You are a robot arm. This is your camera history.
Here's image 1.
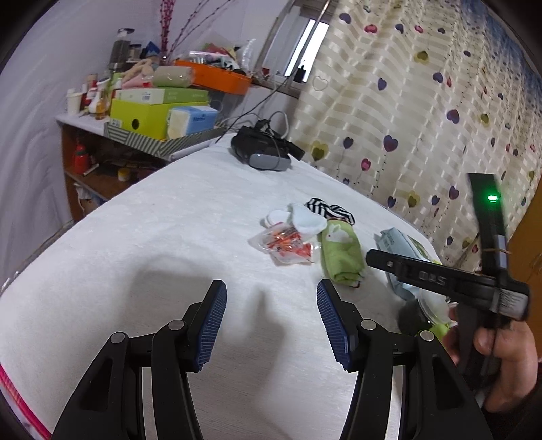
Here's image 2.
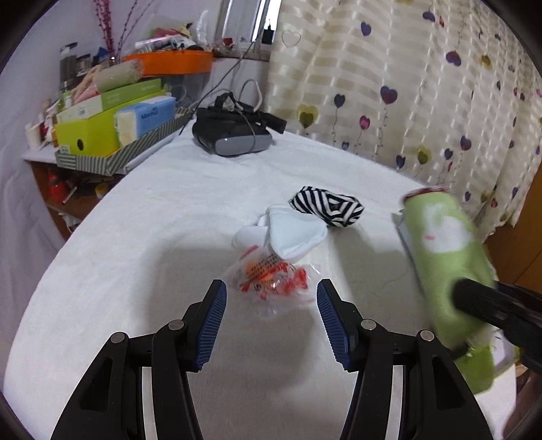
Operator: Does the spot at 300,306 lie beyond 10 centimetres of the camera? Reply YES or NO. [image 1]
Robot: YES.
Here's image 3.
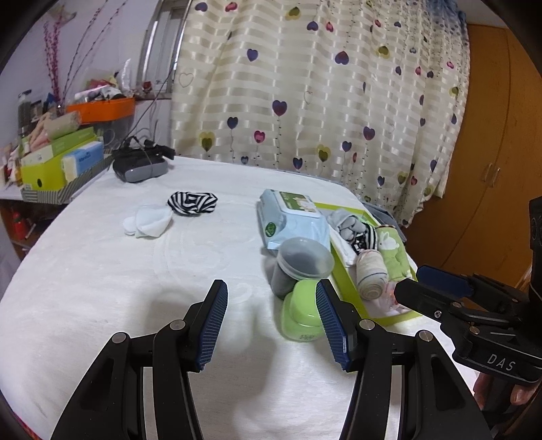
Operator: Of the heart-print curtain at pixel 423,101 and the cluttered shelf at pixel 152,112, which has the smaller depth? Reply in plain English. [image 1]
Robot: Of the two, the heart-print curtain at pixel 423,101 and the cluttered shelf at pixel 152,112, the one nearest the camera is the cluttered shelf.
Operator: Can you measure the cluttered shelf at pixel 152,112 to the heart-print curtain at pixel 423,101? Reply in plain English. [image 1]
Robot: In the real scene, the cluttered shelf at pixel 152,112 and the heart-print curtain at pixel 423,101 are separated by 85.6 centimetres, point to point.
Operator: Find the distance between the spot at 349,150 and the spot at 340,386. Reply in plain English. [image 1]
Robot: As the crow flies, the spot at 349,150 to the spot at 340,386 is 72.2 centimetres.
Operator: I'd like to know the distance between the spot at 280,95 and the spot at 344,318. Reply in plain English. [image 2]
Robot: The straight-line distance between the spot at 280,95 and the spot at 344,318 is 56.2 centimetres.
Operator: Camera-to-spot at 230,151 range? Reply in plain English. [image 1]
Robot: The range from the camera to the spot at 230,151 is 47.7 centimetres.
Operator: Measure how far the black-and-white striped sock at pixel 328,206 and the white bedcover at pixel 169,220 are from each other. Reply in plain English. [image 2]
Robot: Measured point to point, the black-and-white striped sock at pixel 328,206 and the white bedcover at pixel 169,220 are 18.7 centimetres apart.
